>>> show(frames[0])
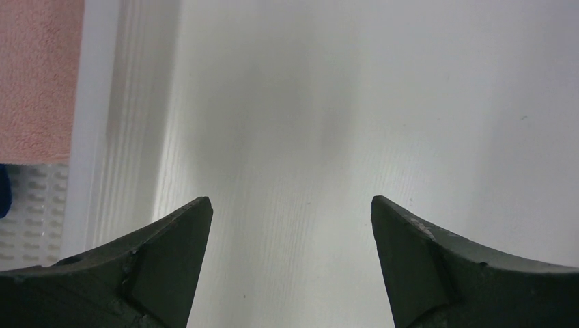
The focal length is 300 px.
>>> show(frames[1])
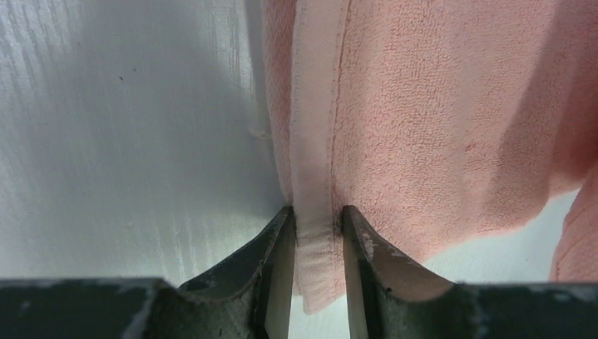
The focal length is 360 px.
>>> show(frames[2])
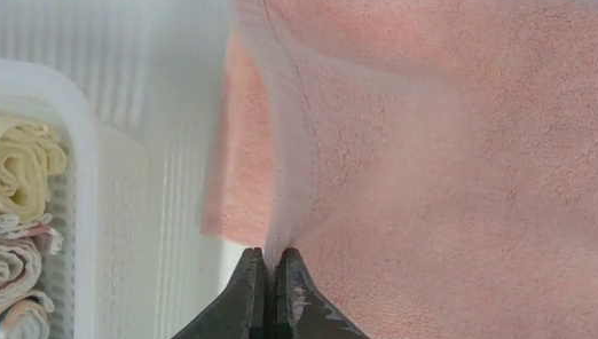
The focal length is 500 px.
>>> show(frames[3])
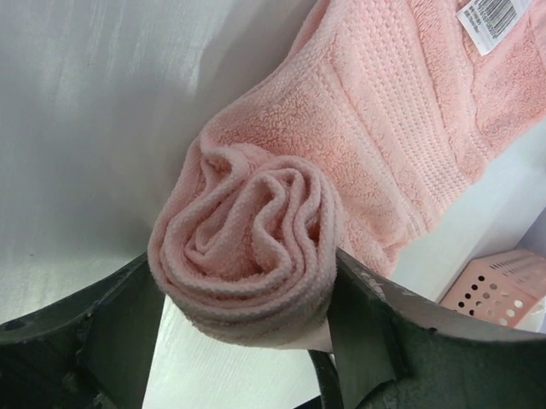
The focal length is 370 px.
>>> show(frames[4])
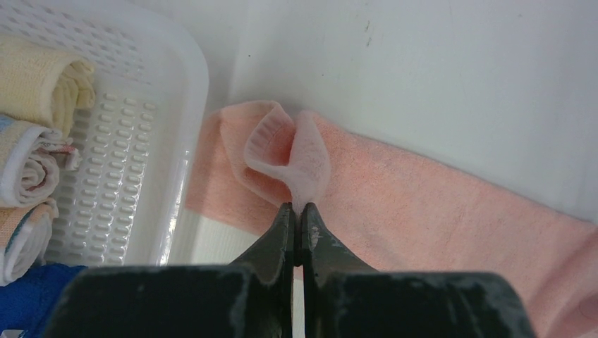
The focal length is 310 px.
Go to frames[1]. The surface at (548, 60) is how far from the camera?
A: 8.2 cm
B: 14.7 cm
B
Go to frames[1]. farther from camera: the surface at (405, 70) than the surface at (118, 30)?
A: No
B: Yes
B
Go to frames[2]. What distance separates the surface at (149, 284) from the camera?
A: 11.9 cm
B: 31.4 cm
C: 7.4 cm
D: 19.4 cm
B
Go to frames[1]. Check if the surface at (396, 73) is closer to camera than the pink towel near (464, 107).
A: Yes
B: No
A
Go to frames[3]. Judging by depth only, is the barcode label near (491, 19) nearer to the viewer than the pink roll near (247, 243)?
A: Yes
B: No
B
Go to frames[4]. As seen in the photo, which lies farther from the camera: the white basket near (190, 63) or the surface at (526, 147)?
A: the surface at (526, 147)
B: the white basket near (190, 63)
A
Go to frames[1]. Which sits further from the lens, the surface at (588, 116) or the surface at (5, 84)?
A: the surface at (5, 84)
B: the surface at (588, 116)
B
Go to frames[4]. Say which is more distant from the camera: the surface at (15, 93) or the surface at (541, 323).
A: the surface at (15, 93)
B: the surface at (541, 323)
B
